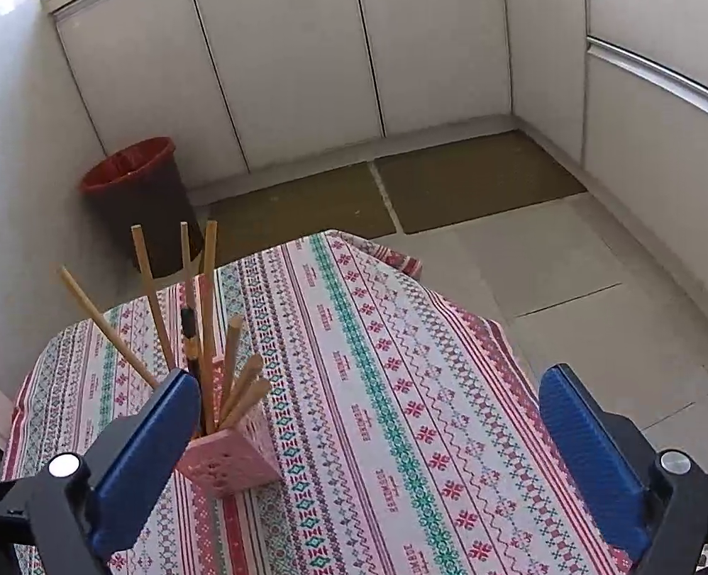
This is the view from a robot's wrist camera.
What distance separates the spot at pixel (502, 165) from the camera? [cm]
112.3 cm
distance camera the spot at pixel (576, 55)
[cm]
75.3 cm
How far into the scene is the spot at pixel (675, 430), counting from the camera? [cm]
51.3 cm
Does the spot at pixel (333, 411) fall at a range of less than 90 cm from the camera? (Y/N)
Y
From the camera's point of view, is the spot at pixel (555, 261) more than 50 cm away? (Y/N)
Y
